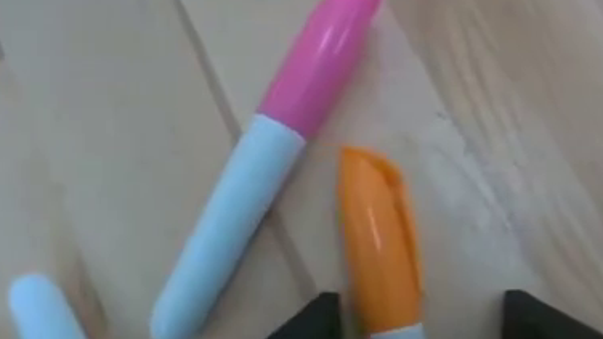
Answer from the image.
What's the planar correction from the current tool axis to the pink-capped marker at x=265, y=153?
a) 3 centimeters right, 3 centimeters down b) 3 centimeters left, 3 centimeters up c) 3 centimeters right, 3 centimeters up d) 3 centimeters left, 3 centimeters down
b)
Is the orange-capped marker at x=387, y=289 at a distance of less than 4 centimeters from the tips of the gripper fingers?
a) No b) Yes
b)
